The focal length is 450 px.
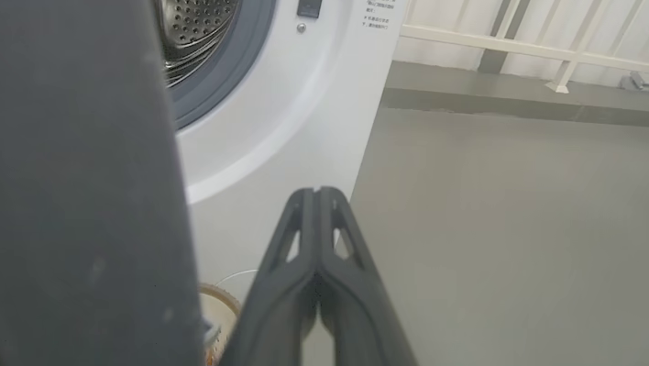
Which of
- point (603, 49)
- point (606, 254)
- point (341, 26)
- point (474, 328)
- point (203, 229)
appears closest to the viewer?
point (341, 26)

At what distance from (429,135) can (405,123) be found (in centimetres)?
7.7

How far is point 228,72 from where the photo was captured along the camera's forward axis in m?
0.421

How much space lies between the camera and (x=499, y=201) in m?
1.052

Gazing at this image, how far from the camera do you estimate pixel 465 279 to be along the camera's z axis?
83.0cm

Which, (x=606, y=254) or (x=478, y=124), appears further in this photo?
(x=478, y=124)

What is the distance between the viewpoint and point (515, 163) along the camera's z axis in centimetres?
120.8

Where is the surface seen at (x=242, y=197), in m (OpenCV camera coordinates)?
(-0.089, 0.015, 0.503)

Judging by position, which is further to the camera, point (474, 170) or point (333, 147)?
point (474, 170)

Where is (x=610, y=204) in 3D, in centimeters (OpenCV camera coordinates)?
(70.8, 5.3, 113.4)

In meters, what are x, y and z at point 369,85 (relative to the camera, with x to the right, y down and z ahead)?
(0.046, -0.099, 0.460)

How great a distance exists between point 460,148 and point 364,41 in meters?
0.859

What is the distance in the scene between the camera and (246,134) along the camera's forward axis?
1.547 feet

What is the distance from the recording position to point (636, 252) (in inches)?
39.13

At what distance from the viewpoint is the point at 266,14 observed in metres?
0.393

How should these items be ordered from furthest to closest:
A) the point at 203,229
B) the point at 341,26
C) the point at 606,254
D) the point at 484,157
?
the point at 484,157 > the point at 606,254 > the point at 203,229 > the point at 341,26

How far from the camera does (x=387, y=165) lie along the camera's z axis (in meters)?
1.080

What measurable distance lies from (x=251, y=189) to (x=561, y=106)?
1.294 m

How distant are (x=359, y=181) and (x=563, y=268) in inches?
17.00

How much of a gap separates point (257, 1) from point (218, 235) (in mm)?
267

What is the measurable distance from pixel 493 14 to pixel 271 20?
1.227 meters

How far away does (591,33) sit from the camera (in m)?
1.416
